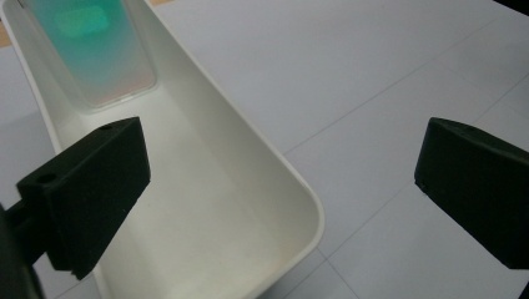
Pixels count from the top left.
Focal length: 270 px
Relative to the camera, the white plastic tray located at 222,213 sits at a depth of 8.7 inches.
